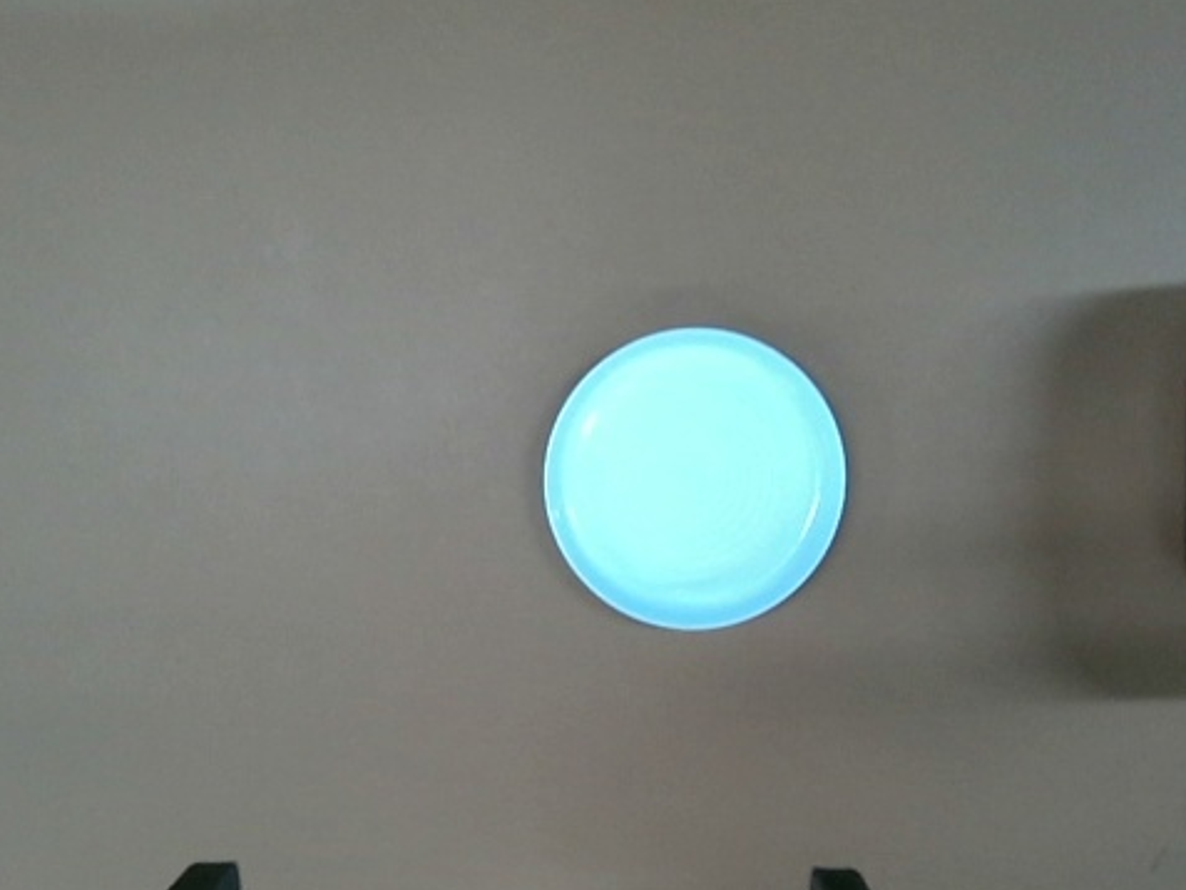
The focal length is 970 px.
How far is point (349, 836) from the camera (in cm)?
65.9
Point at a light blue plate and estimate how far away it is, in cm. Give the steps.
Pixel: (694, 466)
Endpoints: (545, 478), (846, 478)
Apparent size = 846 - 545 = 301 px
Physical size ≈ 18.7 cm
Depth = focal length · physical size / apparent size = 970 · 18.7 / 301 = 60.3 cm
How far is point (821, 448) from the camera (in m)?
0.598
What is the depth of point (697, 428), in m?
0.606
